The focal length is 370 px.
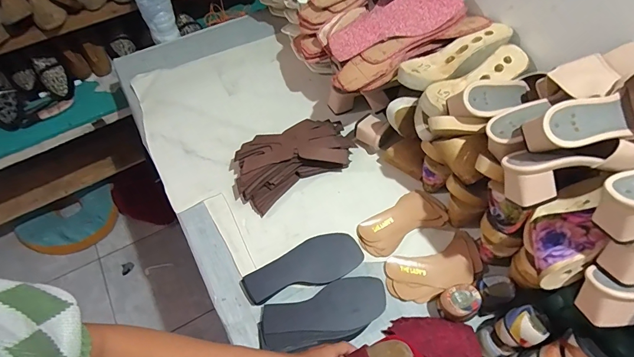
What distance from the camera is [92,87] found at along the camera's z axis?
1055 mm

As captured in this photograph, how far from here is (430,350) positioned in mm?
573

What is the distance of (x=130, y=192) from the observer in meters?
1.44

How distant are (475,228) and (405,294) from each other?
0.20 m

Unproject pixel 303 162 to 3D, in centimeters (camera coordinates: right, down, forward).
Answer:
(-2.8, -3.3, 74.4)

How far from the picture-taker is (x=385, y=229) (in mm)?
710

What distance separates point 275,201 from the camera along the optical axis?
0.74 meters

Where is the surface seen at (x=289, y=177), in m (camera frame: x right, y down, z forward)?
(-0.056, -0.003, 0.743)

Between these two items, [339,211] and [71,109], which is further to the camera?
[71,109]

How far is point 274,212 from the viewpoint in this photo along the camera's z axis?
0.73m

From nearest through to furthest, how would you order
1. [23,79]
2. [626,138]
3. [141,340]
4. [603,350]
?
[141,340] < [626,138] < [603,350] < [23,79]

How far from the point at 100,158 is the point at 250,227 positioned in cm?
98.0

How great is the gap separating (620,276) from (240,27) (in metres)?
0.97

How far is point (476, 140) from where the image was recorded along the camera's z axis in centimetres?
60.6

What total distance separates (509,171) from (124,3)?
992 millimetres

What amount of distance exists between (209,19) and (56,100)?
0.54 metres

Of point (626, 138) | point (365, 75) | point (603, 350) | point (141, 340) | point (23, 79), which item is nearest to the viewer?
point (141, 340)

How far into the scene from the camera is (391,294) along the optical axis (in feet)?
2.15

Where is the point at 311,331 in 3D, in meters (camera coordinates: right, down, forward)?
(-0.009, 0.251, 0.602)

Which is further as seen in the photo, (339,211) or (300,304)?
(339,211)

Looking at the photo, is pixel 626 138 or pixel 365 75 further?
pixel 365 75

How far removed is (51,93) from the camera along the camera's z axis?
39.50 inches

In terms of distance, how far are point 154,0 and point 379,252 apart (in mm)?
841
